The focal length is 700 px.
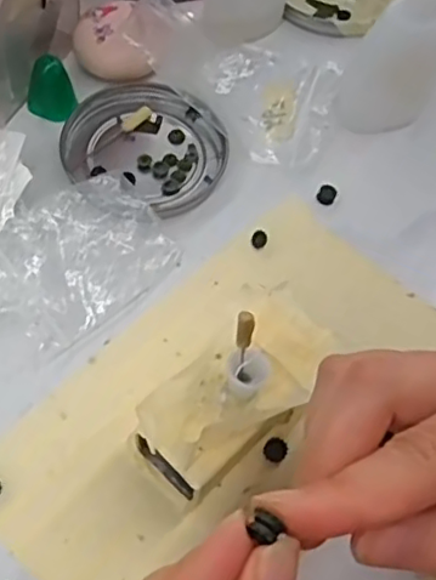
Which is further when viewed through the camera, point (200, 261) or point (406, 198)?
point (406, 198)

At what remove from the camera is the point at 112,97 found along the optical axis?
0.353 metres

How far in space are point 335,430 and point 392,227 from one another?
171mm

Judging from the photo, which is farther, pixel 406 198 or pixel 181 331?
pixel 406 198

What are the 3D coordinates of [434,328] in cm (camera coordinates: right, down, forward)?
(9.2, 1.6, 31.6)

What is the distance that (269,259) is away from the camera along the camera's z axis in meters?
0.321

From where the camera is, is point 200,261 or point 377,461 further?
point 200,261

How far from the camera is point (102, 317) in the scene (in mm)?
293

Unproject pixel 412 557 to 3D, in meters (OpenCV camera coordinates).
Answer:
(0.049, 0.068, 0.185)

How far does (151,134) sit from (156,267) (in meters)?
0.080

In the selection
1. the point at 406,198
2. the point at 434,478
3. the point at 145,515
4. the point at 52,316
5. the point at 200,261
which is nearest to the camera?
the point at 434,478

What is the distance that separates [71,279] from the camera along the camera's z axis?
0.294 m

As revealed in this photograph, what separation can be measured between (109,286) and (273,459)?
98 millimetres

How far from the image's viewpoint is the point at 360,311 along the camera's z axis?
31.8 centimetres

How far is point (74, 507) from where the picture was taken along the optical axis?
256 mm

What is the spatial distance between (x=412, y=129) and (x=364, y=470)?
235 mm

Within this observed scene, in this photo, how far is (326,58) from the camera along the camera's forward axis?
0.384m

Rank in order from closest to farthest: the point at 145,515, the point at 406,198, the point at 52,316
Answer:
1. the point at 145,515
2. the point at 52,316
3. the point at 406,198

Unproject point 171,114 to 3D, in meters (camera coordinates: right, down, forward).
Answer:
(-0.024, -0.090, 0.356)

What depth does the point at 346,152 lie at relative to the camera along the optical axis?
352mm

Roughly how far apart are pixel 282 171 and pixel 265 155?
0.043ft

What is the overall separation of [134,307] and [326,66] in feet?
0.581

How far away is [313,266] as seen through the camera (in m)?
0.322
